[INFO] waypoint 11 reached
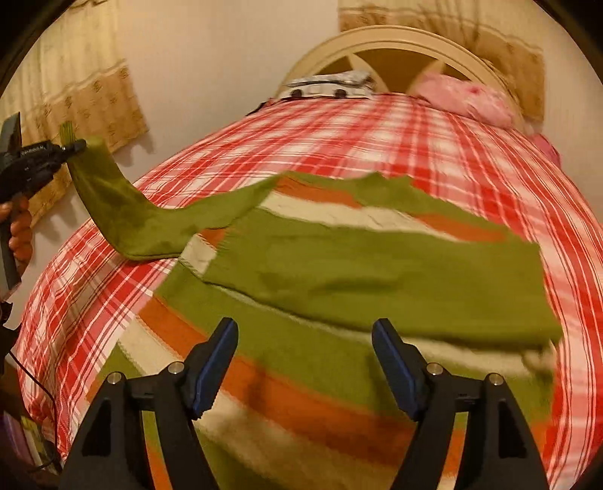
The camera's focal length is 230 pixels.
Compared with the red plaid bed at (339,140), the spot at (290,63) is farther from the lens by 83.8 cm.
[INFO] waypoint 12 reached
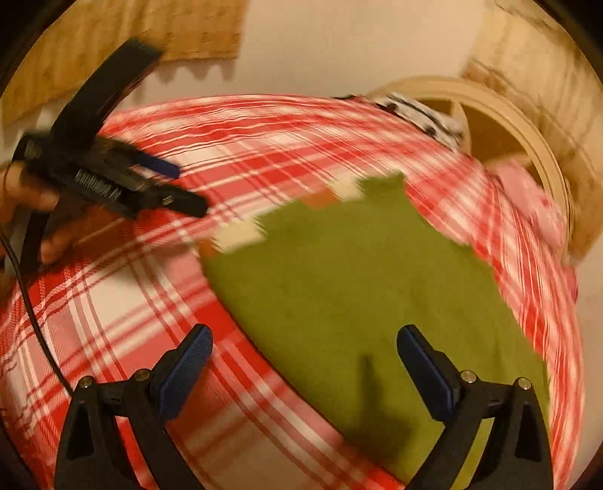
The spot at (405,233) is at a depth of 23.4 cm.
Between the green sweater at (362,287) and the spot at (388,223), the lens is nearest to the green sweater at (362,287).
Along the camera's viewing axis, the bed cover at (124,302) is 12.7 cm out.
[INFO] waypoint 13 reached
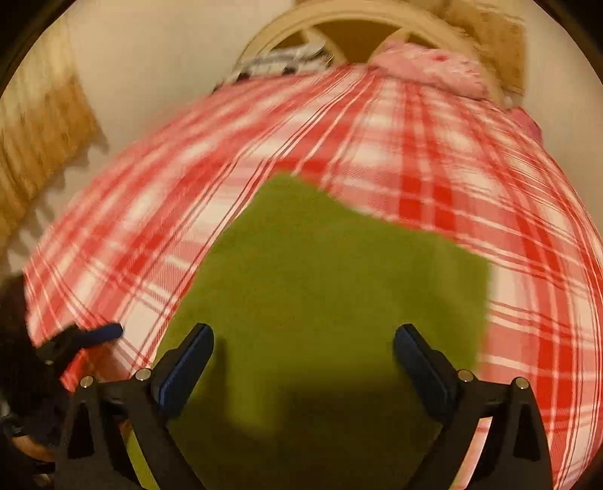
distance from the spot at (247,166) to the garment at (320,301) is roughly 24.9 cm
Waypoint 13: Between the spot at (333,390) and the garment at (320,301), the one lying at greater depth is the garment at (320,301).
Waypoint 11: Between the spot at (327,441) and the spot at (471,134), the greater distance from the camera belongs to the spot at (471,134).
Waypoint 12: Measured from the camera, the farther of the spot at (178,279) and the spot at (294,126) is the spot at (294,126).
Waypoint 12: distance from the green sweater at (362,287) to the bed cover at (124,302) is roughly 18.1 cm
